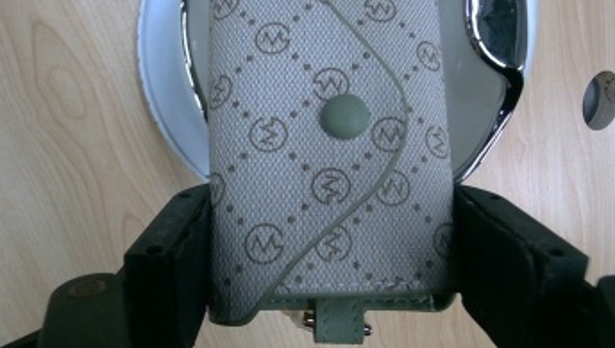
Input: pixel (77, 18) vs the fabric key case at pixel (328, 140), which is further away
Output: Pixel (77, 18).
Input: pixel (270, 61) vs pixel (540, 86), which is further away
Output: Pixel (540, 86).
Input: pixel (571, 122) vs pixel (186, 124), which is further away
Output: Pixel (571, 122).
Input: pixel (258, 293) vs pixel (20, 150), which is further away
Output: Pixel (20, 150).
